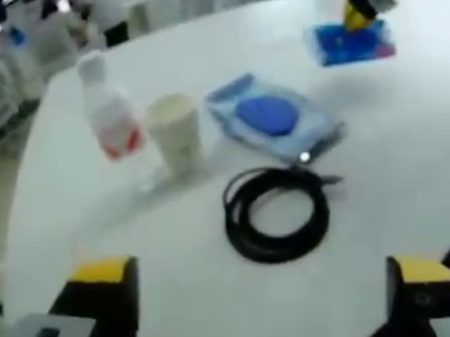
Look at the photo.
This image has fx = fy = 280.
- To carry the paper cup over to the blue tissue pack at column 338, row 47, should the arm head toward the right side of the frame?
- yes
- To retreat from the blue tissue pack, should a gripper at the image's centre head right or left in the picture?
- left
